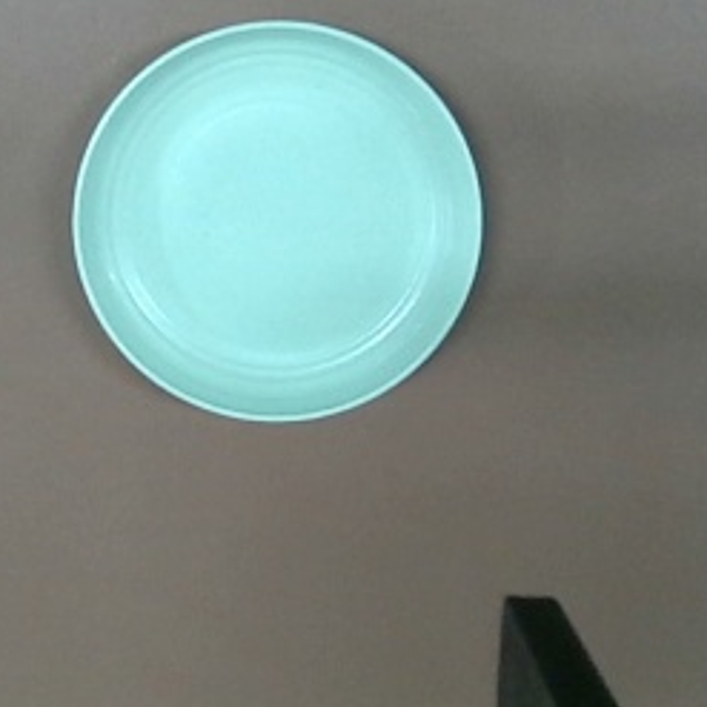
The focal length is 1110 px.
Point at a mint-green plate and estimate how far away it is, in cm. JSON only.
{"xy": [279, 184], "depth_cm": 55.8}
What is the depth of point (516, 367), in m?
0.580
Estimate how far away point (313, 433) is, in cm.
59.0
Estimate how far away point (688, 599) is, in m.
0.607
